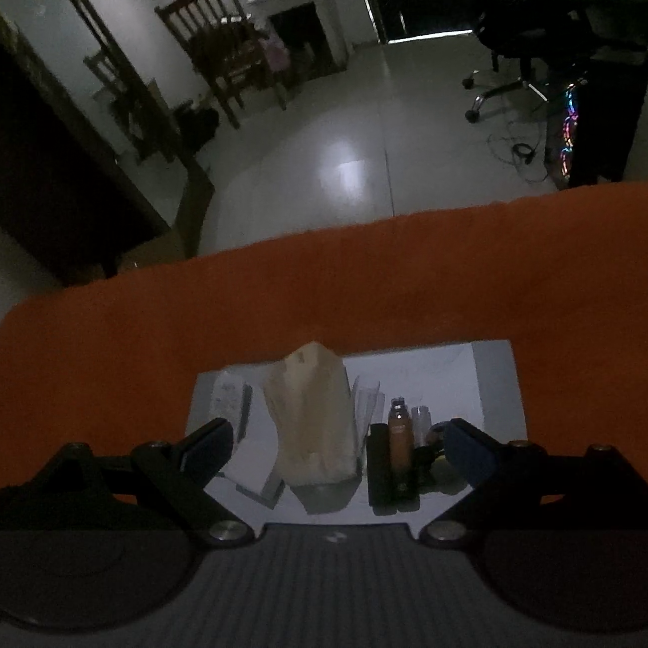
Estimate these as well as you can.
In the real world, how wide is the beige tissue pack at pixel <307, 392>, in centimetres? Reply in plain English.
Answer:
The real-world width of the beige tissue pack at pixel <307, 392> is close to 8.7 cm.
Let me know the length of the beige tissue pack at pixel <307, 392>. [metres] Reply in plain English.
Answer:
A ruler laid along the beige tissue pack at pixel <307, 392> would read about 0.144 m.
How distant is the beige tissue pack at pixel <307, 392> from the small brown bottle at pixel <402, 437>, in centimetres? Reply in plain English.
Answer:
The vector from the small brown bottle at pixel <402, 437> to the beige tissue pack at pixel <307, 392> has a length of 10.8 cm.
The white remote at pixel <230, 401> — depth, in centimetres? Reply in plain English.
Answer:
The camera sees the white remote at pixel <230, 401> at a depth of 47.8 cm.
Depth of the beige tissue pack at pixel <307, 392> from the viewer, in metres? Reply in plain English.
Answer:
The camera is separated from the beige tissue pack at pixel <307, 392> by 0.370 m.
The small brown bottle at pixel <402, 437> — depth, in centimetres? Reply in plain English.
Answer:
Looking through the camera, the small brown bottle at pixel <402, 437> is about 37.4 cm away.
